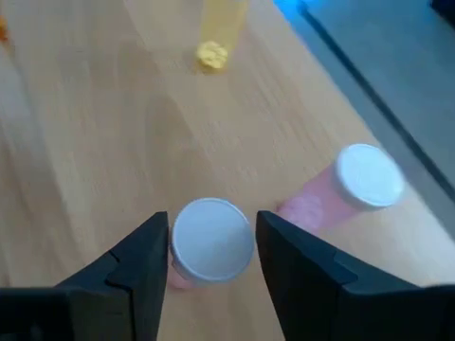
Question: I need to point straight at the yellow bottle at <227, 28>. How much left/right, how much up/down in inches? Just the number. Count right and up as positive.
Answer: [0.4, 2.8]

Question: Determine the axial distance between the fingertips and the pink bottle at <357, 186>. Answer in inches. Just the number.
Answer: 0.3

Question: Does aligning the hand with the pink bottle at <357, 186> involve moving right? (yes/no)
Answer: Yes.

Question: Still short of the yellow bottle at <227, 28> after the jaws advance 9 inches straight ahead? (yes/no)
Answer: No.

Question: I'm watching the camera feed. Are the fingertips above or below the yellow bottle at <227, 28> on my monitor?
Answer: Below.

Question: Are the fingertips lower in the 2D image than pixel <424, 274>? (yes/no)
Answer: No.

